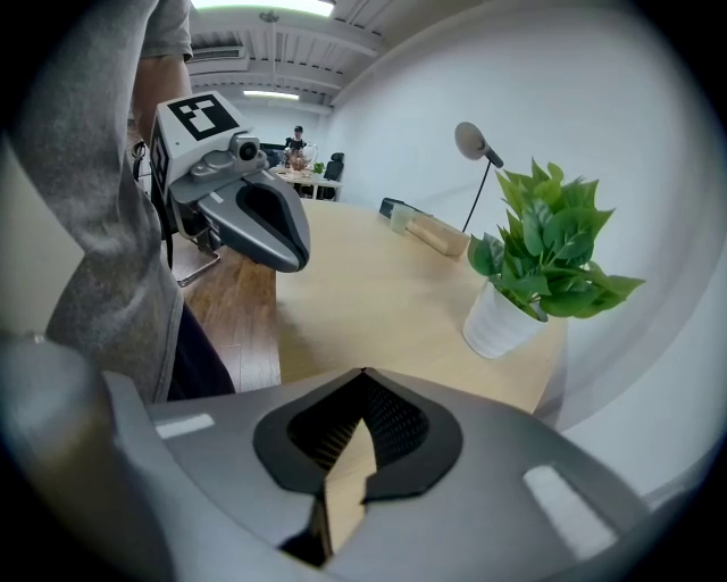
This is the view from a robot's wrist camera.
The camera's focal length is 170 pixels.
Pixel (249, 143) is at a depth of 4.1 in.
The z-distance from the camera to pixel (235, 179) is 4.5 in.
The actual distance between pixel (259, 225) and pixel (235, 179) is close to 2.1 in.
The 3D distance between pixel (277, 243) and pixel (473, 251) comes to 9.5 in.
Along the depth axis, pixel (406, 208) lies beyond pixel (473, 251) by 13.8 in.
